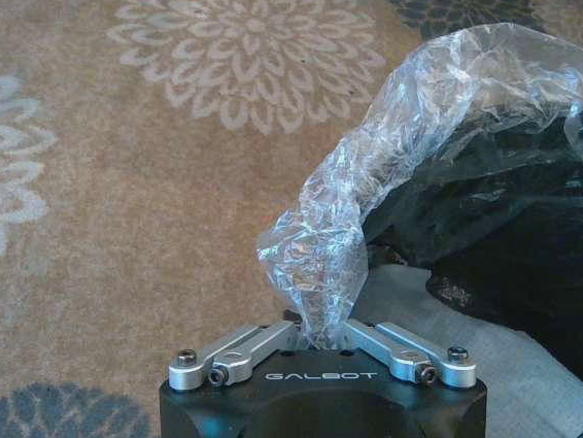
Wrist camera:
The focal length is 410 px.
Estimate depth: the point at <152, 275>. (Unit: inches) 18.3 in.
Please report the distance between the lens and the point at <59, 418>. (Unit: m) About 0.385 m.
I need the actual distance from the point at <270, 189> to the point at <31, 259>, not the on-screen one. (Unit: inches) About 11.5 in, straight-line.
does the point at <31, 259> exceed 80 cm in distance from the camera no
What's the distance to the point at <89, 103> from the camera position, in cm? Its depth is about 54.1 cm.
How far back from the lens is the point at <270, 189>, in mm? The camera is 551 mm from the point at <270, 189>.
